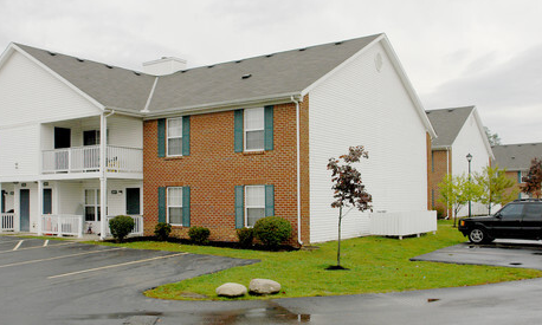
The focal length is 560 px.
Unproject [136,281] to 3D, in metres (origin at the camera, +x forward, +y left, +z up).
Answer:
(13.57, 3.29, -2.93)

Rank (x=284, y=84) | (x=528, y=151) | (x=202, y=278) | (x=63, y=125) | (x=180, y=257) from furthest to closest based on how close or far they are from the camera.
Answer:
(x=528, y=151), (x=63, y=125), (x=284, y=84), (x=180, y=257), (x=202, y=278)

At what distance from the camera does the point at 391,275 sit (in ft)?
46.2

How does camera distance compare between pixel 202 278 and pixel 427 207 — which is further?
pixel 427 207

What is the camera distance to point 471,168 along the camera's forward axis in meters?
43.8

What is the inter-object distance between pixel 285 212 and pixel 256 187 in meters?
1.65

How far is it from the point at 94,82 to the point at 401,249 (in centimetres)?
1566

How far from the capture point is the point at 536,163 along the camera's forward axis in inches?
1813

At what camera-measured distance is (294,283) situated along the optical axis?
42.8 ft

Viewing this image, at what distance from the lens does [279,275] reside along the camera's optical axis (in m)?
14.0

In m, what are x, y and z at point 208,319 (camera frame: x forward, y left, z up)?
(9.51, 1.06, -2.67)

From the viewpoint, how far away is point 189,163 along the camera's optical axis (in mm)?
22794

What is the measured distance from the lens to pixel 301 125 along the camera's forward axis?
20.2 metres

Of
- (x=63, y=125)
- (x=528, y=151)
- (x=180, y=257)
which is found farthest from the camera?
(x=528, y=151)

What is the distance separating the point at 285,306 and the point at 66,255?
35.1 ft

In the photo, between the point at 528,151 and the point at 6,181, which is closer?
the point at 6,181

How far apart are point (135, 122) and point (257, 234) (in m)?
8.74

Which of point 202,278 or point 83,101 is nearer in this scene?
point 202,278

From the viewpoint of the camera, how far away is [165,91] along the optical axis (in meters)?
27.0

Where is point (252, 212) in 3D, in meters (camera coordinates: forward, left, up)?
(21.07, 0.70, -1.87)

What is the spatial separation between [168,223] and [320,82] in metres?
8.62

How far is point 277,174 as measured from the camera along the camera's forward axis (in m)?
20.4

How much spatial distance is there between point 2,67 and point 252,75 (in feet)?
44.4
